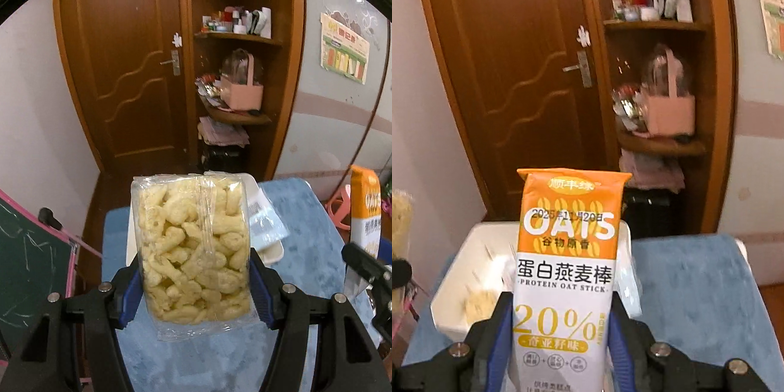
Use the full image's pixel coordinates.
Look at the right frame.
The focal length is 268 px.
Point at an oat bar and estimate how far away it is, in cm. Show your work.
Pixel: (567, 277)
Edge pixels: (514, 288), (612, 297)
Size in the image = sqrt((612 - 514)**2 + (297 - 288)**2) = 98 px
Actual size ~ 3.9 cm
Depth = focal length * actual size / size in the image = 268 * 3.9 / 98 = 10.7 cm
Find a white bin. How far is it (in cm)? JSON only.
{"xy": [453, 290], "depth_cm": 45.4}
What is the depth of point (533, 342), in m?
0.102
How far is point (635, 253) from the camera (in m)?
0.524
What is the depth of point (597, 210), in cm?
10.3
